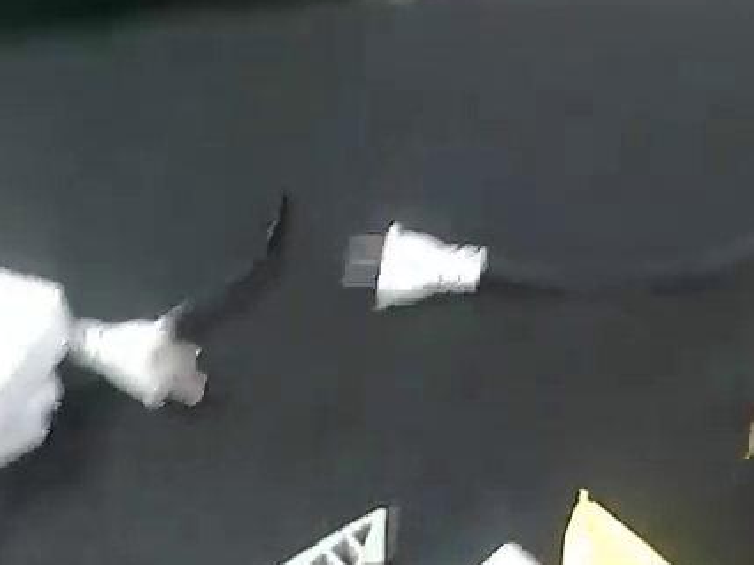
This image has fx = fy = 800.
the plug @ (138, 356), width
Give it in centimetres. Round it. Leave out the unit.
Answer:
3
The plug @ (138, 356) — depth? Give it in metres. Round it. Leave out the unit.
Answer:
0.29
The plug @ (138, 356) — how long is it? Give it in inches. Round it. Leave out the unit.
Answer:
2
